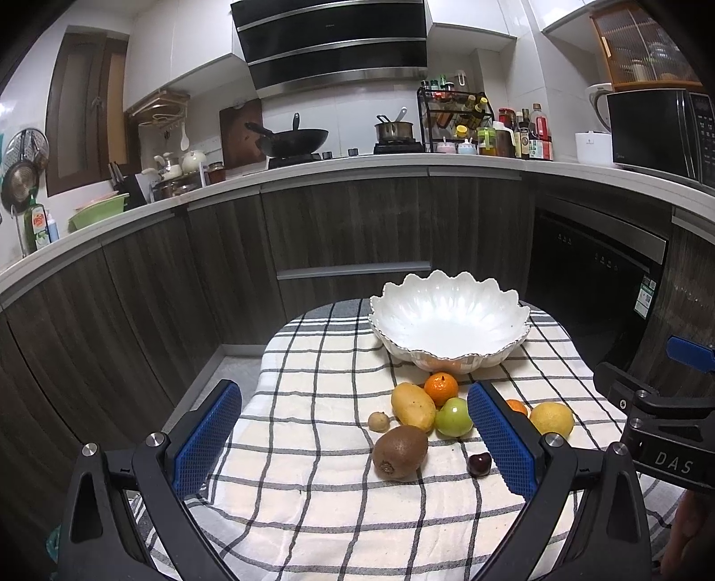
Depth to the point at [211, 256], please. In centimeters, please. Leave out the unit. 102.5
the depth at the point at [433, 486]? In centimeters, please. Leave out the unit. 24.0
I'd like the distance from the camera to the point at [425, 508]. In centimeters, please. Leave out the unit. 21.7
What depth does the camera see the point at [265, 253] at? In centimeters, please. Leave out the unit. 100.8
Could you estimate how far the point at [461, 120] is from the camera? In centimeters, please. Leave out the unit. 104.9
Determine whether the point at [254, 233] is positioned at a distance of less than 60 cm from the camera. nope
Let me know the depth of the point at [158, 165]. In centimeters, please. Leave out the unit. 117.1
